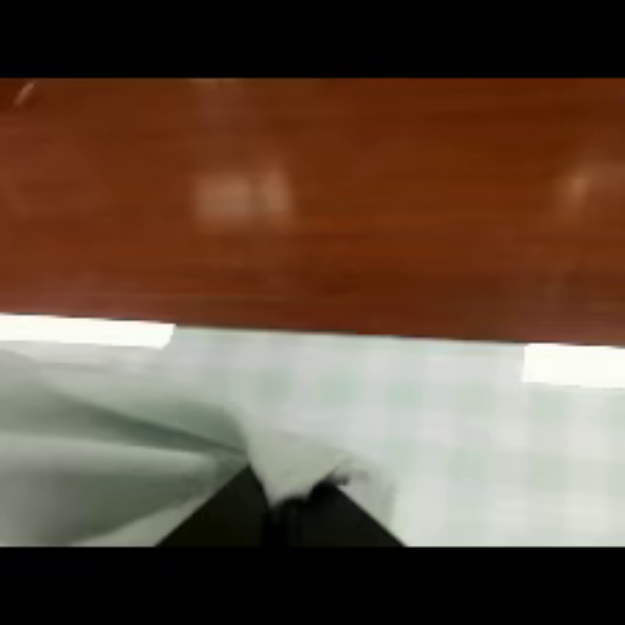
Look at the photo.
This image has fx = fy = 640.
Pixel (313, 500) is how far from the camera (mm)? approximately 156 mm
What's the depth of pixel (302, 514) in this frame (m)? approximately 0.151 m
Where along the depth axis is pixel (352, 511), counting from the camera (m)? approximately 0.149 m
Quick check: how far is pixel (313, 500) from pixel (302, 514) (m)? approximately 0.006 m
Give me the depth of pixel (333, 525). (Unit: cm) approximately 14.1 cm
